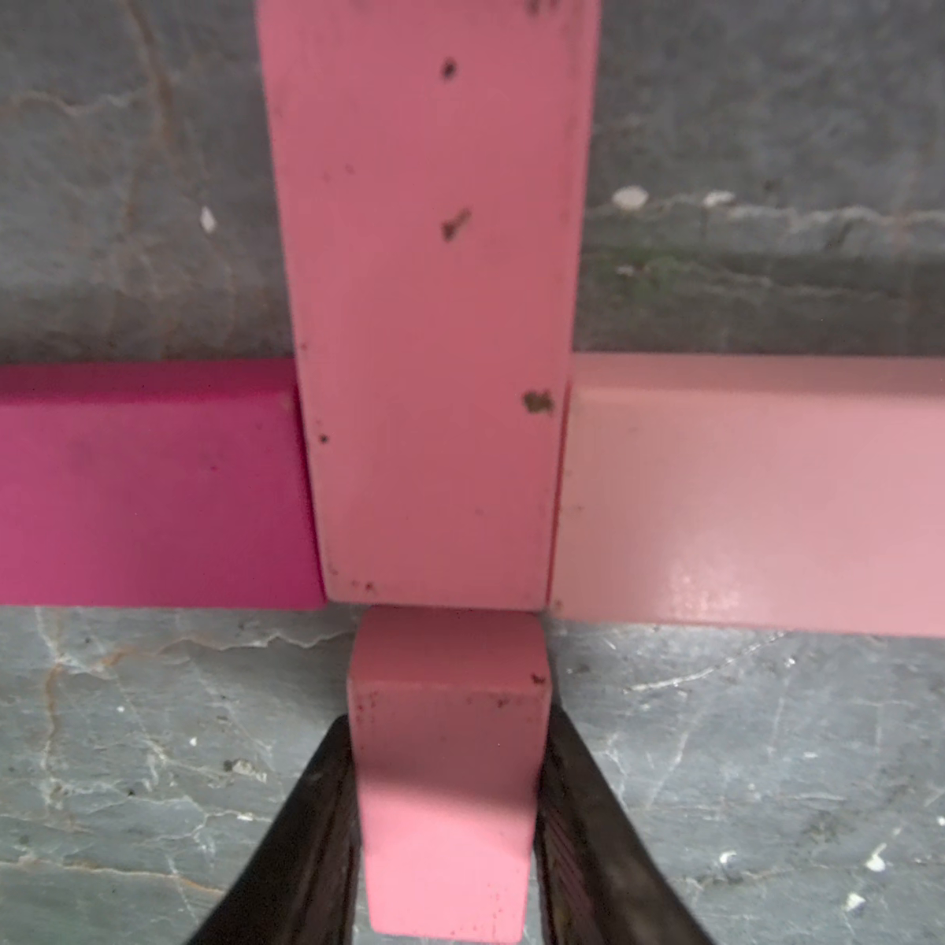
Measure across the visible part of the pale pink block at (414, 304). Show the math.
Actual size ≈ 2.8 cm
Opposite edges: (291, 304), (573, 304)
Size in the image = 573 − 291 = 282 px
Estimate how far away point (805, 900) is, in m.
0.11
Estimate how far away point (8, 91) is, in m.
0.06
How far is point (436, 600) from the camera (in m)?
0.07
